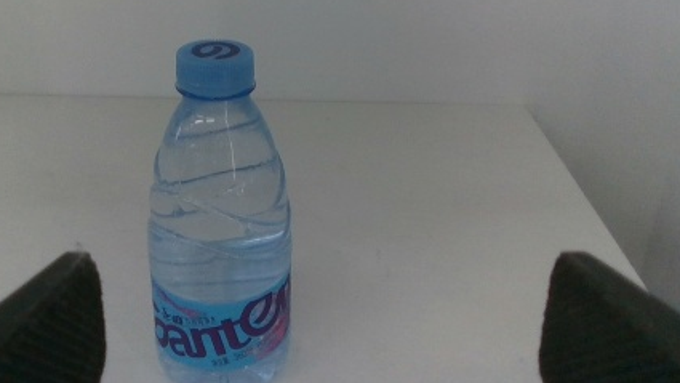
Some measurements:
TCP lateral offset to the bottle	3.6 cm to the left
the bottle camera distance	31.5 cm
